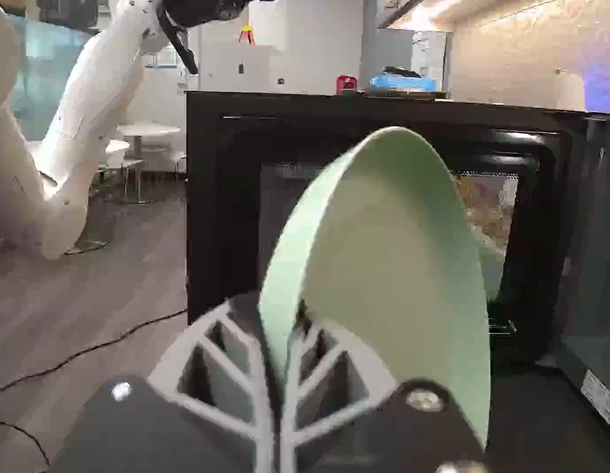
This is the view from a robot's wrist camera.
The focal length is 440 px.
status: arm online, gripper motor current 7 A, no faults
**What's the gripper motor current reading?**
The gripper motor current is 7 A.

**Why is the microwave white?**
It isn't, it's black.

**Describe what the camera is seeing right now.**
A gripper holds a light green dish up in front of an open black microwave, with a white robot arm, tables and a wood-look floor in the background.

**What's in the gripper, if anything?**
A light green dish.

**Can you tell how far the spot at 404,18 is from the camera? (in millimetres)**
Judging by eye, the spot at 404,18 is 1572 millimeters from the camera.

